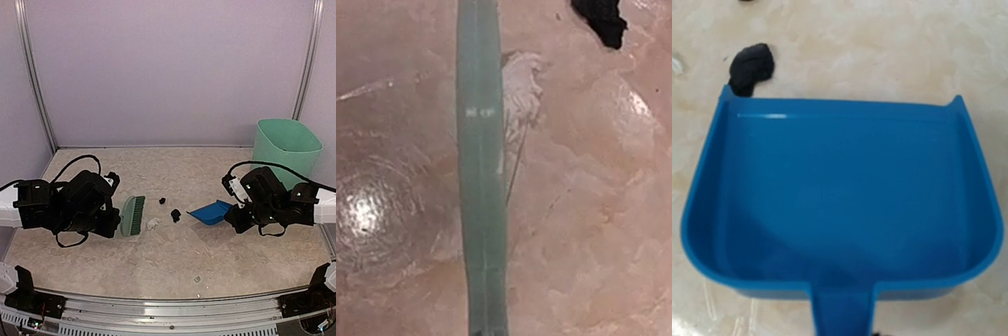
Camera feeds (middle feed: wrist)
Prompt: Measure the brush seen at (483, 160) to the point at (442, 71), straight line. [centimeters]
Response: The straight-line distance between the brush seen at (483, 160) and the point at (442, 71) is 18.1 centimeters.

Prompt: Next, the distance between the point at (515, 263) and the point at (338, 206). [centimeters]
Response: The vector from the point at (515, 263) to the point at (338, 206) has a length of 9.8 centimeters.

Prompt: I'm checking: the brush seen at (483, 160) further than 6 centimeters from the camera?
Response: yes

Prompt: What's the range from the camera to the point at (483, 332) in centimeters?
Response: The point at (483, 332) has a depth from the camera of 9.8 centimeters.

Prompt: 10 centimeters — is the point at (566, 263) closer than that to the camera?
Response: no

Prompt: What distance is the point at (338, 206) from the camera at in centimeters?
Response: The point at (338, 206) appears at a camera distance of 25.2 centimeters.

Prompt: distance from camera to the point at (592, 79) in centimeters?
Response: The point at (592, 79) lies at roughly 29.0 centimeters from the camera.

